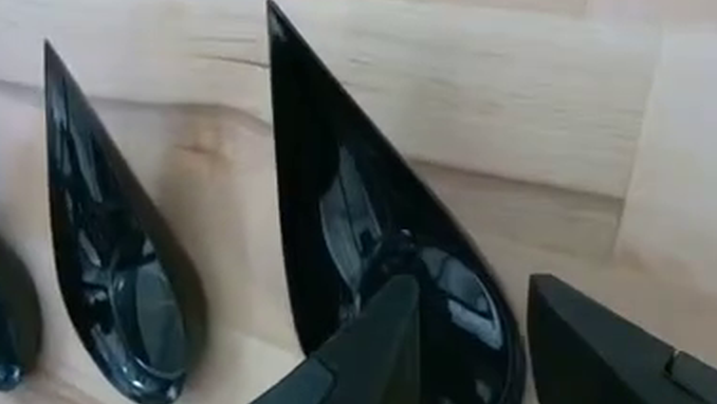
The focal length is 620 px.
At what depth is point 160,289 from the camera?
6.55 inches

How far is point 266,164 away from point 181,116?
3.2 cm

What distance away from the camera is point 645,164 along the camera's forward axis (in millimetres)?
105

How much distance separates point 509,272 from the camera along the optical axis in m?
0.122

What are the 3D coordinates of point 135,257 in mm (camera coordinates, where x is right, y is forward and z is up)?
(-57, 167, -14)

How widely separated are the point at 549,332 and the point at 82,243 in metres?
0.131

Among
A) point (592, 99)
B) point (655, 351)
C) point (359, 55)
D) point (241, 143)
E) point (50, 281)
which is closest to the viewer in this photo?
point (655, 351)

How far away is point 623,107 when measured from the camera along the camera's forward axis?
4.16 inches

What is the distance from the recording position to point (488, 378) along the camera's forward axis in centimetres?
11.7

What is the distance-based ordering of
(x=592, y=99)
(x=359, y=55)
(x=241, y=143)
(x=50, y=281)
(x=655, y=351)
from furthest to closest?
(x=50, y=281), (x=241, y=143), (x=359, y=55), (x=592, y=99), (x=655, y=351)

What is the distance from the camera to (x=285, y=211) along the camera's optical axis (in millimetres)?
126

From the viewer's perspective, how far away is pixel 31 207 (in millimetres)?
218

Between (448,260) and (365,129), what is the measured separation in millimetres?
29

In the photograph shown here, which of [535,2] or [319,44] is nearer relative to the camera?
[535,2]

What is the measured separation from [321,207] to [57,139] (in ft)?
0.264

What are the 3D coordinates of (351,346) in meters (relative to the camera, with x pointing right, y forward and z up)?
(-0.001, 0.077, -0.018)

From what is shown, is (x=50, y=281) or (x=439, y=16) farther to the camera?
(x=50, y=281)

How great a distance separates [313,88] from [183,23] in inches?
2.72

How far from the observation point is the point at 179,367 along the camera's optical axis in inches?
6.67

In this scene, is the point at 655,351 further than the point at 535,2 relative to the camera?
No

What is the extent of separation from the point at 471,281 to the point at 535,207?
2.0 centimetres

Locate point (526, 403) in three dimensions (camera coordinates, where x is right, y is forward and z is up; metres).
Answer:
(0.034, 0.122, -0.041)

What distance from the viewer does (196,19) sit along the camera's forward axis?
0.164m
